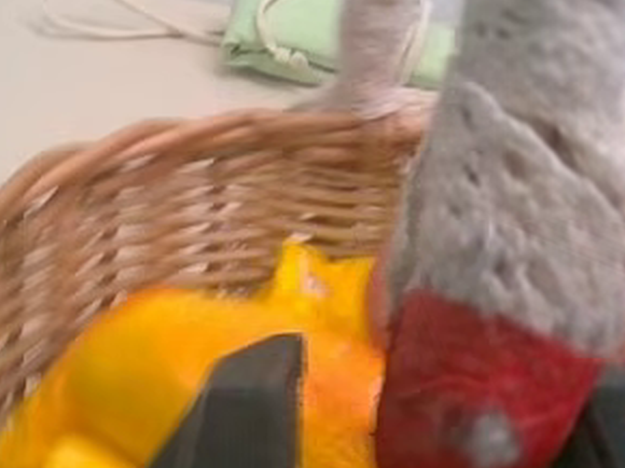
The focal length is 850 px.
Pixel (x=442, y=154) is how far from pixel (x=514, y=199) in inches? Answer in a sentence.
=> Between pixel (x=514, y=199) and pixel (x=442, y=154), the distance is 0.3 inches.
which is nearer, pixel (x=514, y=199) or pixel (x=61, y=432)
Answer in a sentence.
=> Looking at pixel (x=514, y=199) and pixel (x=61, y=432), what sits nearer the lens is pixel (x=514, y=199).
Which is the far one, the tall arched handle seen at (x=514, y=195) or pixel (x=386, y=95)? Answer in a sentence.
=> Between the tall arched handle seen at (x=514, y=195) and pixel (x=386, y=95), the object deeper in the scene is pixel (x=386, y=95).
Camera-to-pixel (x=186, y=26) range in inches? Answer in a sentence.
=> Pixel (x=186, y=26) has a depth from the camera of 24.8 inches.
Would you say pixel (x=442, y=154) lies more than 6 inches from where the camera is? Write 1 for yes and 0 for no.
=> 0
